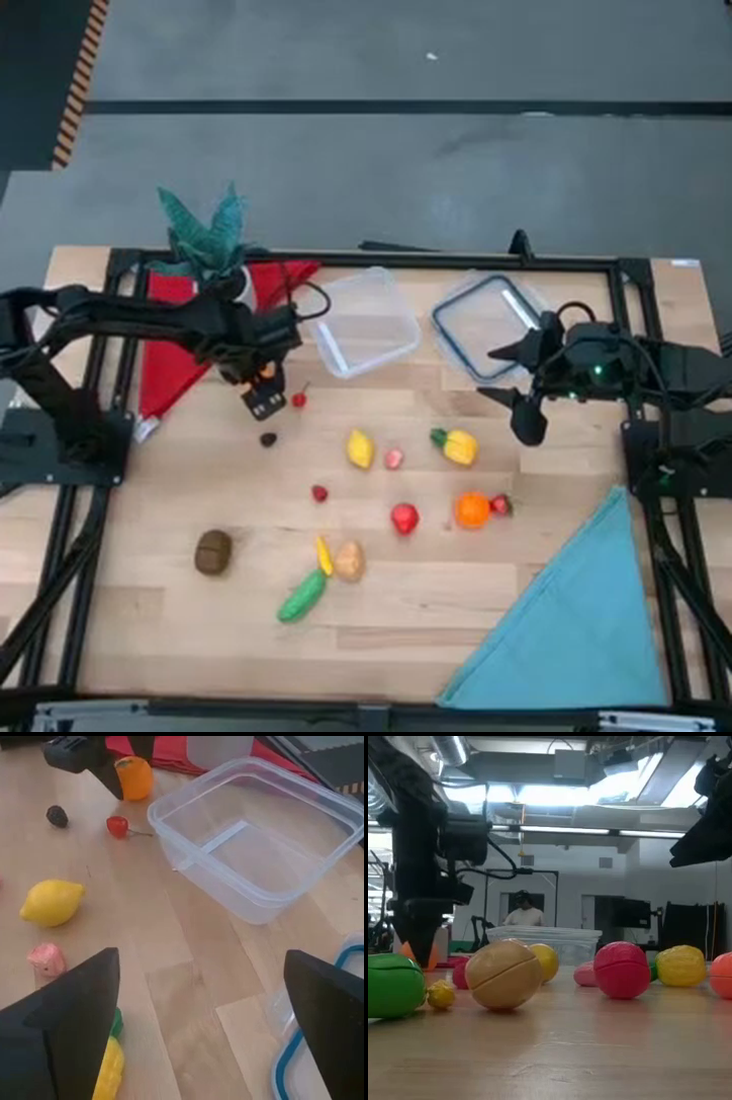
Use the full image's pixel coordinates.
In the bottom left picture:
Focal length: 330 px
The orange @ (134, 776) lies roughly 0.374 meters from the fingertips.
